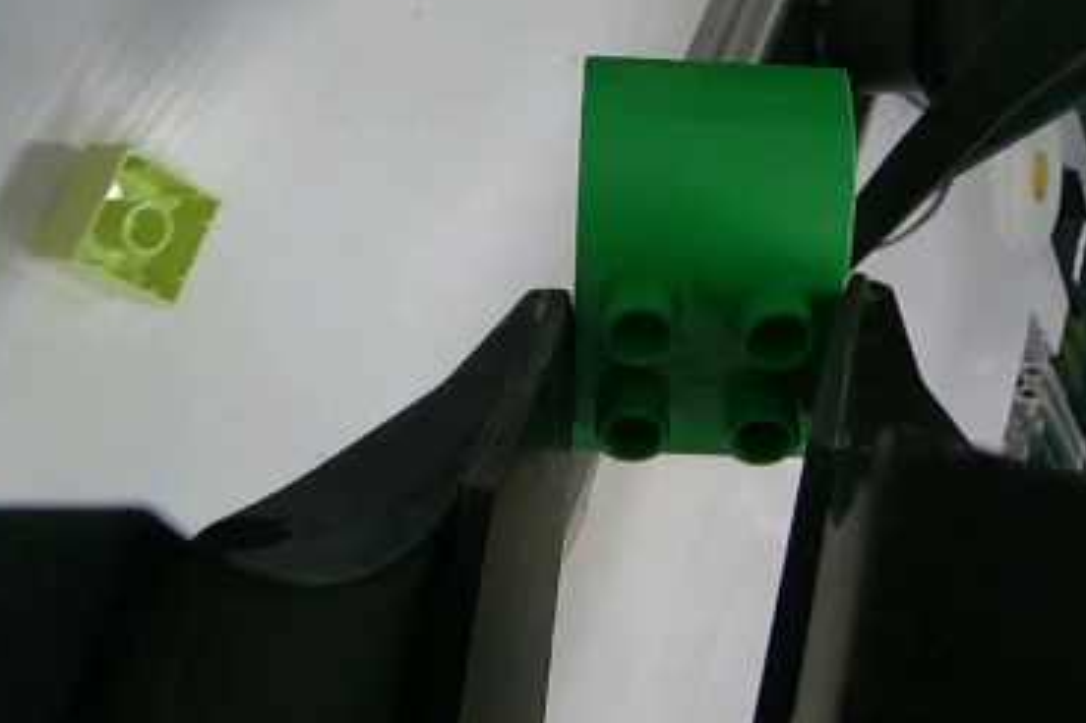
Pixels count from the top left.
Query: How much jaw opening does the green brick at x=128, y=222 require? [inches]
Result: 1.4in
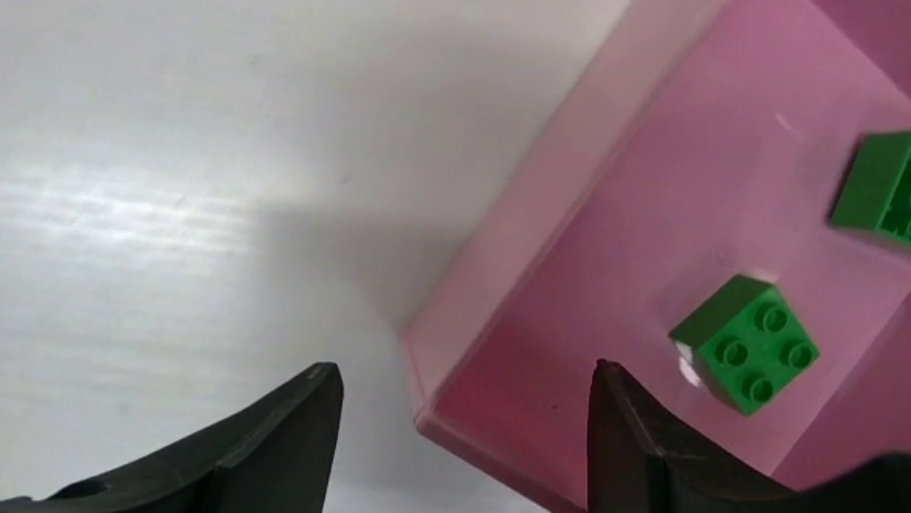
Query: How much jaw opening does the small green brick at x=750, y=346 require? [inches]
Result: 1.4in
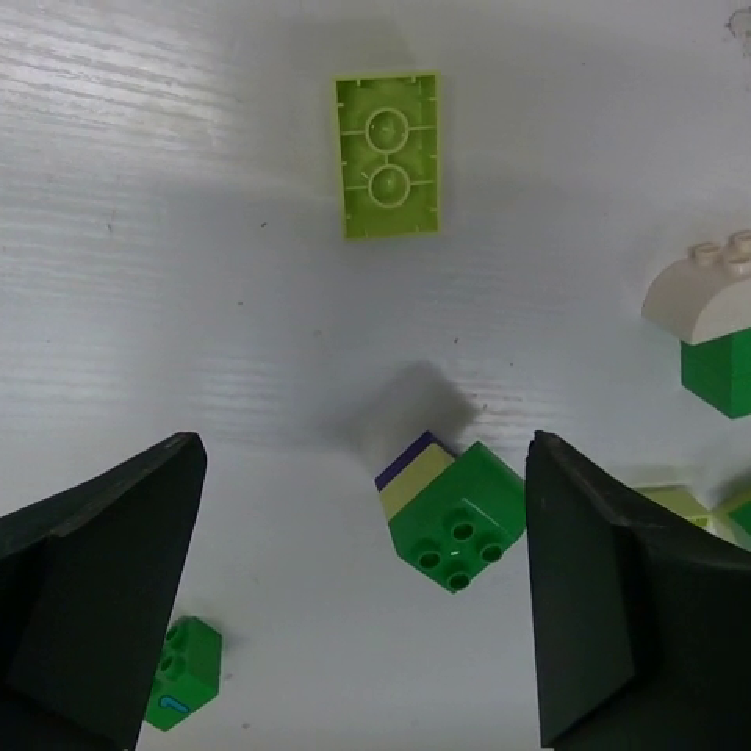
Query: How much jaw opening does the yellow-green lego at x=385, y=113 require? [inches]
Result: 1.2in
